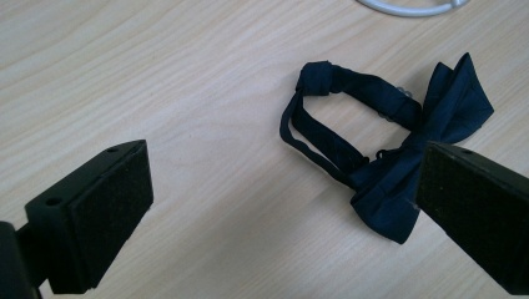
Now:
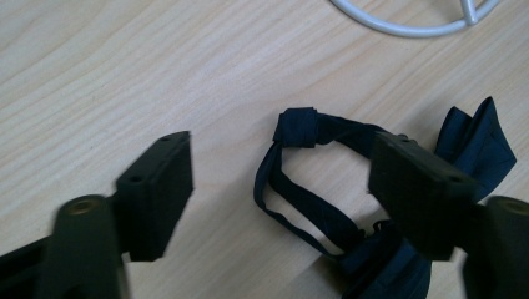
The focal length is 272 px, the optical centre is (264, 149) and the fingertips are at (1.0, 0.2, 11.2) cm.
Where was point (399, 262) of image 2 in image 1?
[397, 174]
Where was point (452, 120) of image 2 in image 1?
[439, 73]
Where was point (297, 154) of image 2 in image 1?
[314, 102]
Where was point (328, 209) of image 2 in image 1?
[340, 143]
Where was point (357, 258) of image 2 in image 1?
[363, 175]
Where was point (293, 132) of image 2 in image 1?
[312, 81]
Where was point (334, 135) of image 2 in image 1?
[345, 84]
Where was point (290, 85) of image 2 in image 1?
[308, 51]
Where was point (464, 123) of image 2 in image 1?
[447, 75]
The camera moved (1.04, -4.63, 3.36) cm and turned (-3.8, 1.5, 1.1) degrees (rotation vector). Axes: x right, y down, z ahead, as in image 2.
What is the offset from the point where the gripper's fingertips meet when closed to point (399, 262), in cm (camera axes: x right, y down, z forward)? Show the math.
In image 1: (397, 174)
Lens distortion: small
With the camera's turn undone = (397, 174) rotated by (3.8, -1.5, -1.1) degrees = (388, 153)
Parallax in y = 153 - 262 = -109 px
Pixels from centre = 153 - 149 = 4 px
Depth = (focal length * move down - pixels from centre * move ahead) / parallax = (272 * (-4.63) - 4 * 3.36) / (-109) = (-1259.36 - 13.44) / (-109) = -1272.8 / (-109) = 11.7 cm
Right of the camera = (x - centre x) * depth / focal length = (399 - 264) * 11.7 / 272 = 5.8 cm
Down from the camera = (y - centre y) * depth / focal length = (262 - 149) * 11.7 / 272 = 4.9 cm
From the fingertips = (right, down, depth) - fingertips = (5.8, 4.9, 11.7) - (1.0, 0.2, 11.2) = (4.8, 4.7, 0.5) cm
Would closing now pinch that exact spot? no
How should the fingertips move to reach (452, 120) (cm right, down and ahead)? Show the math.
In image 1: (439, 73)
Lens distortion: small
With the camera's turn undone = (439, 73) rotated by (3.8, -1.5, -1.1) degrees = (431, 51)
Parallax in y = 51 - 120 = -69 px
Pixels from centre = 51 - 149 = -98 px
Depth = (focal length * move down - pixels from centre * move ahead) / parallax = (272 * (-4.63) - (-98) * 3.36) / (-69) = (-1259.36 - (-329.28)) / (-69) = -930.08 / (-69) = 13.5 cm
Right of the camera = (x - centre x) * depth / focal length = (452 - 264) * 13.5 / 272 = 9.3 cm
Down from the camera = (y - centre y) * depth / focal length = (120 - 149) * 13.5 / 272 = -1.4 cm
From the fingertips = (right, down, depth) - fingertips = (9.3, -1.4, 13.5) - (1.0, 0.2, 11.2) = (8.3, -1.6, 2.3) cm
Would closing now pinch that exact spot? no
